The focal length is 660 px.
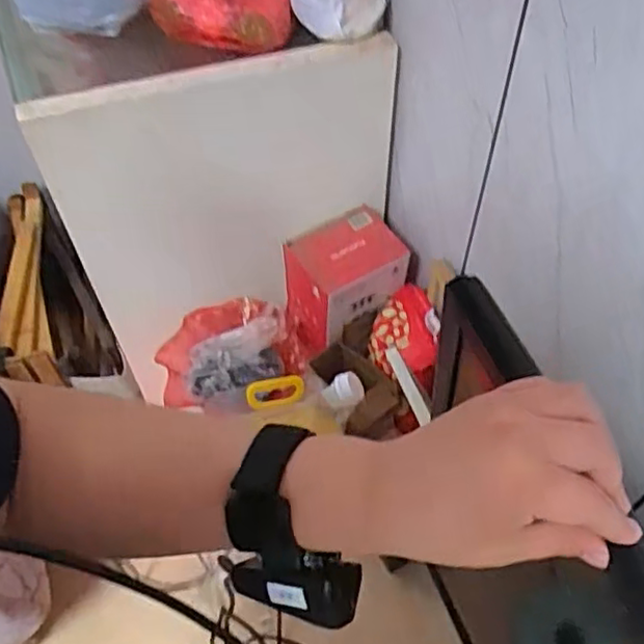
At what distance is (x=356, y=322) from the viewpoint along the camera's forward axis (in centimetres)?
115.2

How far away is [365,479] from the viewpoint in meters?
0.32

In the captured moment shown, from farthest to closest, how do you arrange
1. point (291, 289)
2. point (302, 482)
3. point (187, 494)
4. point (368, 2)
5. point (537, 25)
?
1. point (291, 289)
2. point (368, 2)
3. point (537, 25)
4. point (187, 494)
5. point (302, 482)

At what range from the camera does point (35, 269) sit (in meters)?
1.80

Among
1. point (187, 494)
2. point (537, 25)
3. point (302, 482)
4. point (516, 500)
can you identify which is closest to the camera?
point (516, 500)

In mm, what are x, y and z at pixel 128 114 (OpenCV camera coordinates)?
(-243, -264, 874)

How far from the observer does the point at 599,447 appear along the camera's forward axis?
0.981ft

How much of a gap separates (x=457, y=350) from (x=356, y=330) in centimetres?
69.8

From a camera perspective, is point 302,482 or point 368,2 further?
point 368,2

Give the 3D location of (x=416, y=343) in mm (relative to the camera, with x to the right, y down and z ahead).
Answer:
(154, 35, 1064)

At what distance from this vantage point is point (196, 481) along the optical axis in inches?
14.51

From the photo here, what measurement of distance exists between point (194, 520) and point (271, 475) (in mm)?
57

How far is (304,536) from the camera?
332 millimetres

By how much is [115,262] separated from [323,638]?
661 mm

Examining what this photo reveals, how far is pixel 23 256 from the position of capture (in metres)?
1.77

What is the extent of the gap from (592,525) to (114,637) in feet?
4.32

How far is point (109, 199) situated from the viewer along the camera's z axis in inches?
39.37

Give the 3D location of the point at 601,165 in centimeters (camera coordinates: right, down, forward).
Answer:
(27.4, -15.3, 62.2)

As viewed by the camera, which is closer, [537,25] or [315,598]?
[315,598]

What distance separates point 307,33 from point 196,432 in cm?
71.6

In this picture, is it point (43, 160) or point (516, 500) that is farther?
point (43, 160)

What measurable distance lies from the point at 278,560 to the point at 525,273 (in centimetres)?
54.6

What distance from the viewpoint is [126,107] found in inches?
34.08
